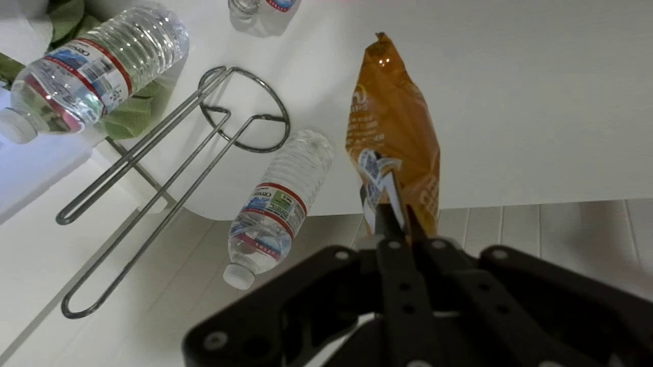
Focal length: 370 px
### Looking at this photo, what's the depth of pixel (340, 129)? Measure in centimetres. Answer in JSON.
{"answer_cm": 43.6}

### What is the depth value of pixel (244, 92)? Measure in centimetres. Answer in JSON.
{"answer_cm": 45.0}

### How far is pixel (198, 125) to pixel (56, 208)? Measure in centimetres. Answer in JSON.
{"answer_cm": 28.6}

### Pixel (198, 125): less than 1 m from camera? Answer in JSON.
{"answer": true}

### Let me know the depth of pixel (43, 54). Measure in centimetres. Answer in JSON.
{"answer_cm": 39.7}

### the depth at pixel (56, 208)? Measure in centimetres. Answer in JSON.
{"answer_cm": 59.5}

